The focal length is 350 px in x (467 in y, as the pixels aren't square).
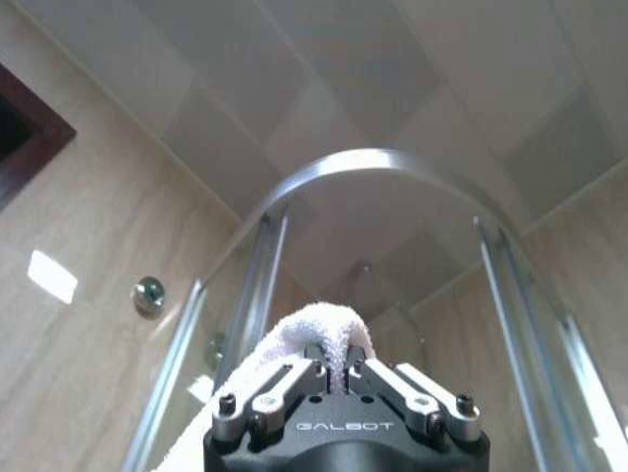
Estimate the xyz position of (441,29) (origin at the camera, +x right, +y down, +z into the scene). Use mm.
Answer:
(389, -471, 1073)

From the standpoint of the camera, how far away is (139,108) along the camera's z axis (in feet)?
4.452

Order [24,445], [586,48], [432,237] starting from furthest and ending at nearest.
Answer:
[432,237]
[586,48]
[24,445]

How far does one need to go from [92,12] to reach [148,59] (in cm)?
20.0

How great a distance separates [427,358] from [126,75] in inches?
56.78

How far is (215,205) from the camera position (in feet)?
4.951

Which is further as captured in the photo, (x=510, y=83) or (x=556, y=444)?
(x=510, y=83)

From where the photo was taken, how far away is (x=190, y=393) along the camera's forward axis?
1.026 metres

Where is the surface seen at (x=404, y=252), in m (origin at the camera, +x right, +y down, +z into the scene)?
(0.379, 0.053, 1.473)

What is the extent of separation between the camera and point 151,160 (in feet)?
4.493

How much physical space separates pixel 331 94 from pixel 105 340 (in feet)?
2.973

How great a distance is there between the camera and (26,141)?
41.75 inches

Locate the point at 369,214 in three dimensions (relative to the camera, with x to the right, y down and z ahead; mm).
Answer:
(222, -63, 1404)

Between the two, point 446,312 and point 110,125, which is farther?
point 446,312

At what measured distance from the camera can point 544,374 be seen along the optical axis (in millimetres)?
693

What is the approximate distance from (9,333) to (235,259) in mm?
573

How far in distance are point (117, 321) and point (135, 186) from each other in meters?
0.407

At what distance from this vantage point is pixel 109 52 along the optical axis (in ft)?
4.142

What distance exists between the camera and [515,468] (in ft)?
3.357

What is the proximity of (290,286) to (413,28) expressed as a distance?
92.8cm

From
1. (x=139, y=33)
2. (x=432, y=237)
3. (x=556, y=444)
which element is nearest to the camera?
(x=556, y=444)

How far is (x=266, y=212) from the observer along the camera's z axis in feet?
3.474

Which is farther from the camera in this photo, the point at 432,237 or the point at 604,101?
the point at 432,237
